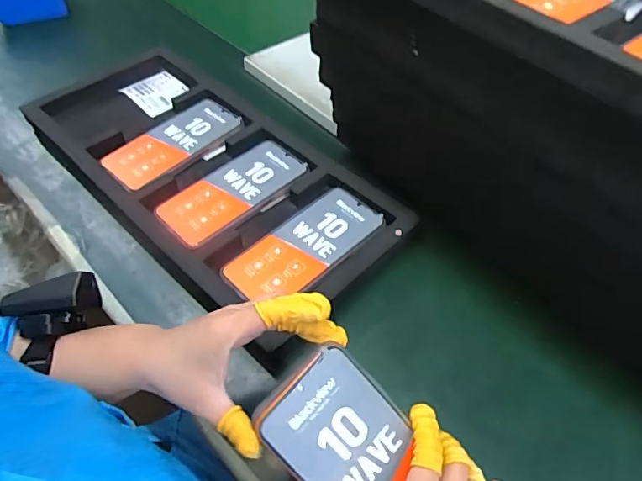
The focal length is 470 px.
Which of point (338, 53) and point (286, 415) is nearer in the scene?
point (286, 415)

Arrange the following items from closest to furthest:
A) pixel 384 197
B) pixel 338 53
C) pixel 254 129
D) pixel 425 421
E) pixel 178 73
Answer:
pixel 425 421 → pixel 338 53 → pixel 384 197 → pixel 254 129 → pixel 178 73

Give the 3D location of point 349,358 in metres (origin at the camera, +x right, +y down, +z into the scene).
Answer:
(0.019, 0.080, 0.318)

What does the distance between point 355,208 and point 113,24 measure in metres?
0.569

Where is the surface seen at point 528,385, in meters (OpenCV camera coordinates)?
(0.185, 0.130, 0.418)

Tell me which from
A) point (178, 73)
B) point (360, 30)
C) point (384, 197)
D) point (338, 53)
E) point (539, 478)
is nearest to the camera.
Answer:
point (539, 478)

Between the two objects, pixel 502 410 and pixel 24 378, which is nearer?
pixel 24 378

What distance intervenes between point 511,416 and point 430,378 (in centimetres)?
7.4

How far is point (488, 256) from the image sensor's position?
44.8cm

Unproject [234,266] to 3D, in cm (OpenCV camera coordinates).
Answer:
(-8.7, 2.7, 47.0)

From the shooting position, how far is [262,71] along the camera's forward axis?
2.257 feet

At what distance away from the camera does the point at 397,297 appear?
1.501 ft

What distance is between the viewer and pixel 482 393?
0.411m

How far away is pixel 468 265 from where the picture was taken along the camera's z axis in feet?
1.542

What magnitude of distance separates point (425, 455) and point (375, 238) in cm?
23.8

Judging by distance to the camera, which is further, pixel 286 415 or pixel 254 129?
pixel 254 129

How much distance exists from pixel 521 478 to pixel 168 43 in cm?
74.1

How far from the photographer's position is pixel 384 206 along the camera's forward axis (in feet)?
1.690

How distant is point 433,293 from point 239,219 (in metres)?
0.221

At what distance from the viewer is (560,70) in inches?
11.13

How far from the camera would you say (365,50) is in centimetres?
43.3

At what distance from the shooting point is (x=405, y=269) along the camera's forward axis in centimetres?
47.4

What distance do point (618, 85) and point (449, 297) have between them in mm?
248
